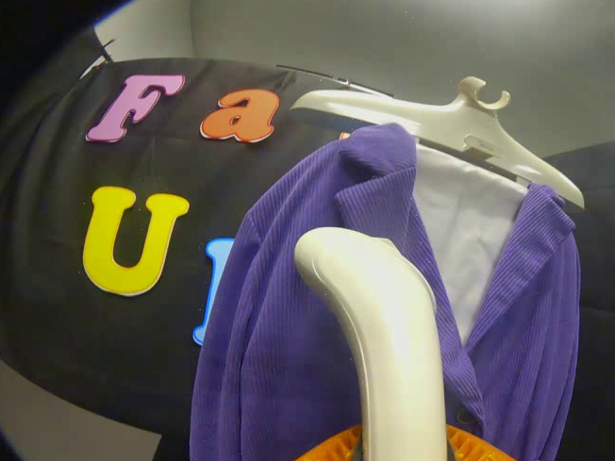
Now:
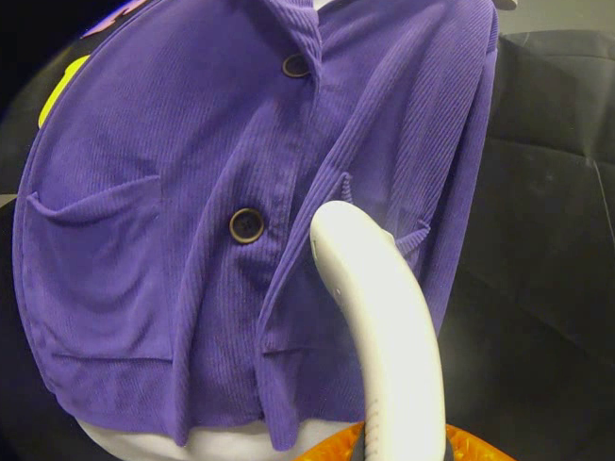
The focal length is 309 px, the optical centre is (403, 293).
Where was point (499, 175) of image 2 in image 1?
hidden
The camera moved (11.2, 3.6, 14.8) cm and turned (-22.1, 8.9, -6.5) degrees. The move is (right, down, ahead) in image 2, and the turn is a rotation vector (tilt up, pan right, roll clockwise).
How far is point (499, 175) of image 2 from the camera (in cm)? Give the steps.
Same point in image 1: hidden, so can't triangulate
Estimated depth ≈ 58.7 cm
